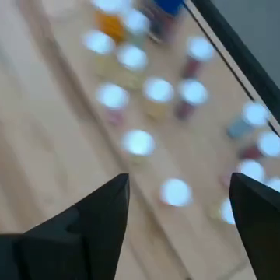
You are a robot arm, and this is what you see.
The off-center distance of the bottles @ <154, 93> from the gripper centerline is 14 mm to the left.
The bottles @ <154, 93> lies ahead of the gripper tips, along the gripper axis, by 168 mm.
